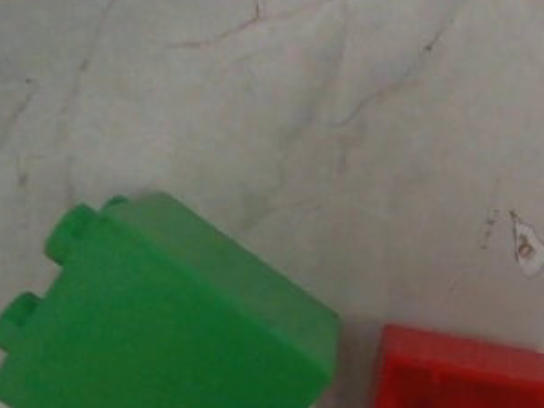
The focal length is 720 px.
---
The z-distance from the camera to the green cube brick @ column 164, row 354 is ninety-eight millimetres.
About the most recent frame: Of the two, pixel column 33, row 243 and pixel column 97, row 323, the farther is pixel column 33, row 243.
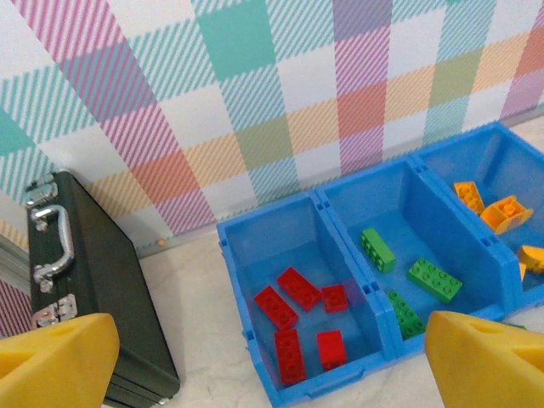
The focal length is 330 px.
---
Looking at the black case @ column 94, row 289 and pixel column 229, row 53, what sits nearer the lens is the black case @ column 94, row 289.
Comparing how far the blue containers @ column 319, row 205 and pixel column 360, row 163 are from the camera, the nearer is the blue containers @ column 319, row 205.
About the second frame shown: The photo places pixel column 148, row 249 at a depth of six hundred forty-two millimetres.
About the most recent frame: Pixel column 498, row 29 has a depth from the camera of five hundred thirty-seven millimetres.
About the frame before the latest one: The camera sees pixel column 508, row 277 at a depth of one hundred twenty-one millimetres.
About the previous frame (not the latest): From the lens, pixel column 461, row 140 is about one hundred twenty millimetres away.
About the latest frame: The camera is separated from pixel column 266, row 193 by six hundred forty-eight millimetres.
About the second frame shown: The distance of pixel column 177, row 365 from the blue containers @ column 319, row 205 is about three hundred seven millimetres.
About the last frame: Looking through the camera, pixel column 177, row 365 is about four hundred seventy-eight millimetres away.
